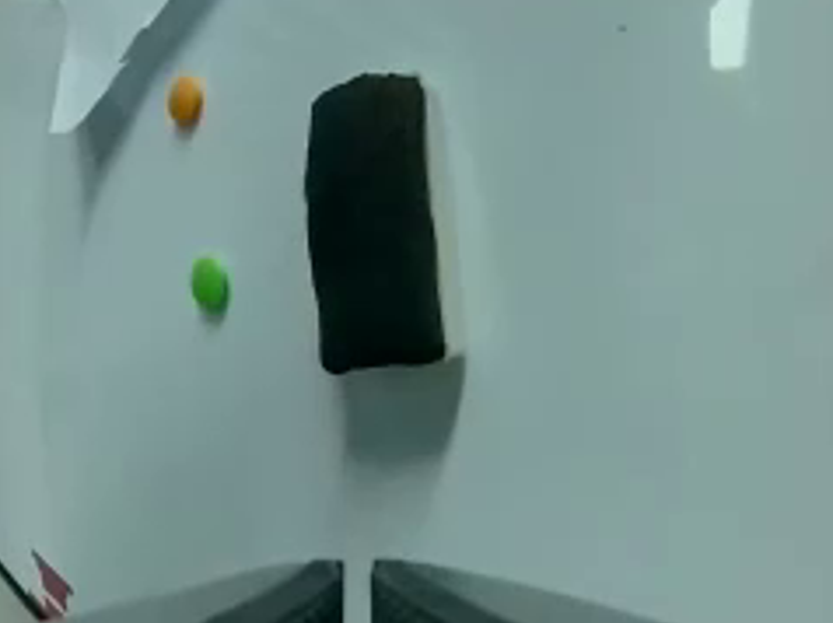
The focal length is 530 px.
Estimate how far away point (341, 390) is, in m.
0.241
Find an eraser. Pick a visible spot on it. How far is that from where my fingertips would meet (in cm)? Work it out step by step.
Where the fingertips would meet: pixel (321, 541), depth ≈ 10.7 cm
Eraser: pixel (372, 222), depth ≈ 18.9 cm
Ahead = object depth − fingertip depth = 18.9 − 10.7 = 8.2 cm
Right of the fingertips ≈ 1.4 cm
Down from the fingertips ≈ -7.8 cm
Straight-line distance = √(ahead² + right² + down²) = √(8.2² + 1.4² + (-7.8)²) = 11.4 cm
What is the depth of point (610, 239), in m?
0.171
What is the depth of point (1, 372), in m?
0.541
